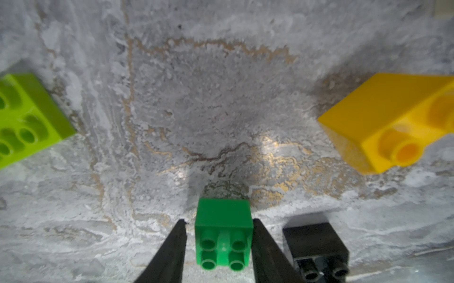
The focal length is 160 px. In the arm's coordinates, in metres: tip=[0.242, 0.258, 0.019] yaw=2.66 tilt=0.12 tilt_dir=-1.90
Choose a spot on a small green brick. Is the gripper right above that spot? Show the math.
Small green brick: pixel (224, 235)
Going straight down, the gripper lands at: (221, 229)
Gap right in the picture ≈ 0.002 m
Gap up in the picture ≈ 0.007 m (measured in the arm's xy plane; from this camera angle, the point appears below the landing spot)
Picture right, in the arm's axes = (cos(yaw), sin(yaw)) = (cos(2.66), sin(2.66)) = (-0.886, 0.463)
Picture up, in the arm's axes = (-sin(yaw), cos(yaw)) = (-0.463, -0.886)
Move = gap right * picture right + gap up * picture up = 0.002 * (-0.886, 0.463) + 0.007 * (-0.463, -0.886) = (-0.005, -0.005) m
Target = tip + move = (0.242, 0.258) + (-0.005, -0.005) = (0.237, 0.253) m
Length of the move = sqrt((-0.005)^2 + (-0.005)^2) = 0.007 m
Lined up (within 0.02 m)? 0.007 < 0.02, so yes
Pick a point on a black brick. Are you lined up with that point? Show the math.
Black brick: pixel (316, 245)
Going straight down, the gripper lands at: (221, 229)
Gap right in the picture ≈ 0.059 m
Gap up in the picture ≈ -0.010 m
Picture right, in the arm's axes = (cos(yaw), sin(yaw)) = (cos(2.66), sin(2.66)) = (-0.886, 0.463)
Picture up, in the arm's axes = (-sin(yaw), cos(yaw)) = (-0.463, -0.886)
Move = gap right * picture right + gap up * picture up = 0.059 * (-0.886, 0.463) + (-0.010) * (-0.463, -0.886) = (-0.048, 0.036) m
Target = tip + move = (0.242, 0.258) + (-0.048, 0.036) = (0.194, 0.294) m
Length of the move = sqrt((-0.048)^2 + 0.036^2) = 0.060 m
Lined up (within 0.02 m)? 0.060 >= 0.02, so no
